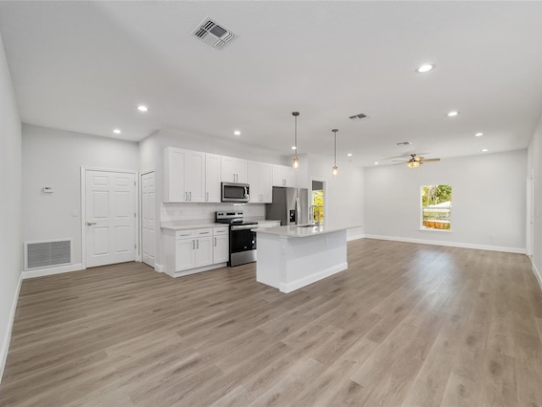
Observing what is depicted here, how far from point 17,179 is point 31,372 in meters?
3.14

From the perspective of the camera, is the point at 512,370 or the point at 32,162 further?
the point at 32,162

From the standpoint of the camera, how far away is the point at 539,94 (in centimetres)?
330

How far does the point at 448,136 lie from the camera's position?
5378 mm

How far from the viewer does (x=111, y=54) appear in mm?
2594

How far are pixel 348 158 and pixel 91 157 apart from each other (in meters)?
6.60

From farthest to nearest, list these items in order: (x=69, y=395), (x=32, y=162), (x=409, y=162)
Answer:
1. (x=409, y=162)
2. (x=32, y=162)
3. (x=69, y=395)

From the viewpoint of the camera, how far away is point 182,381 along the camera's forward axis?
2029mm

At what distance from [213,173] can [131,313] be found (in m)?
3.12

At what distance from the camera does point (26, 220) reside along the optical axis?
4.88 m

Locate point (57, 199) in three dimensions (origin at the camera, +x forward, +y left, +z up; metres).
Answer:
(5.19, 4.11, 0.08)

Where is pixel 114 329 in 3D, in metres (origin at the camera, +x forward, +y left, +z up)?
(2.89, 1.69, -1.36)

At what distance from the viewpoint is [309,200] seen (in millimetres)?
7399

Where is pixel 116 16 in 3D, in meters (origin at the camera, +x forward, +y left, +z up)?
(2.06, 1.19, 1.44)

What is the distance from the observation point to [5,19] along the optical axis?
212cm

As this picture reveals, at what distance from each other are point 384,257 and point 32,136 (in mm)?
7685

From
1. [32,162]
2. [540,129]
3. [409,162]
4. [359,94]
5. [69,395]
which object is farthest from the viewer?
[409,162]

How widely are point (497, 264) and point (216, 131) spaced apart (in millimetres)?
6676

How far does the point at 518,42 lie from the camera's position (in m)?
2.29

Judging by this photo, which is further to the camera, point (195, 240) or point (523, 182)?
point (523, 182)

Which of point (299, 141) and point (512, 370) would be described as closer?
point (512, 370)

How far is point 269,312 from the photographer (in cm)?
323

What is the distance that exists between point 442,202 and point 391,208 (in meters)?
1.55
